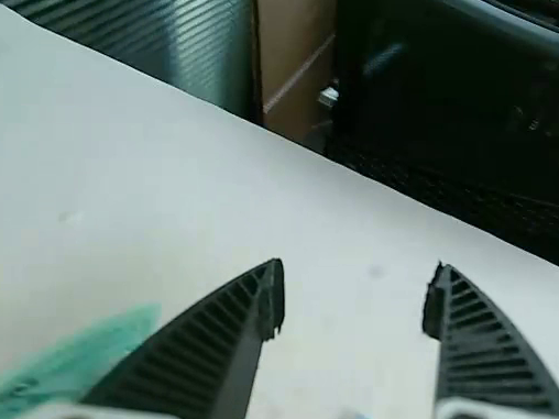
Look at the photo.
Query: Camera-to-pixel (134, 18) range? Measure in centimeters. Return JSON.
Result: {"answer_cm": 100.7}
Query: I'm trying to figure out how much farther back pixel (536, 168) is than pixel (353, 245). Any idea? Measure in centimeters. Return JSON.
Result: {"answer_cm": 11.7}
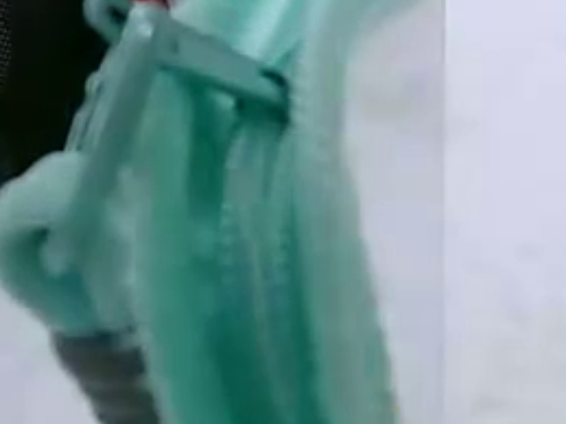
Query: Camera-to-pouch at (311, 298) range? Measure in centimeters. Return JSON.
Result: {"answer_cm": 9.7}
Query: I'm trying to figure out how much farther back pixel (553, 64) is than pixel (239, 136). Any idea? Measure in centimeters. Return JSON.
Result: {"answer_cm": 43.1}
